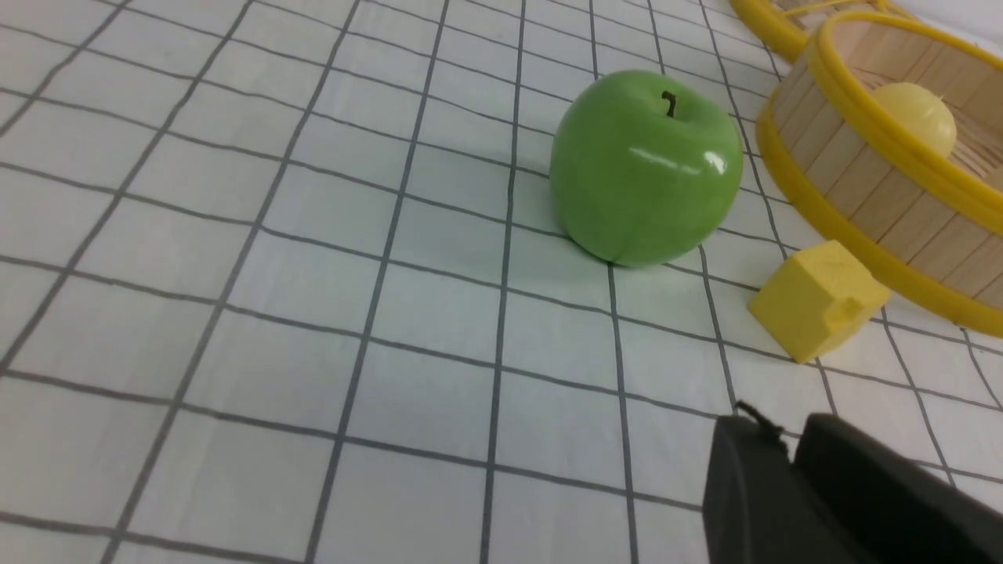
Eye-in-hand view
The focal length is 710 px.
Q: is the green apple seen at (646, 153) thinner than 10 cm across
A: yep
Q: Please report the distance between the lens and the green apple seen at (646, 153). Use a full sentence.
A: Relative to the camera, the green apple seen at (646, 153) sits at a depth of 26.5 cm.
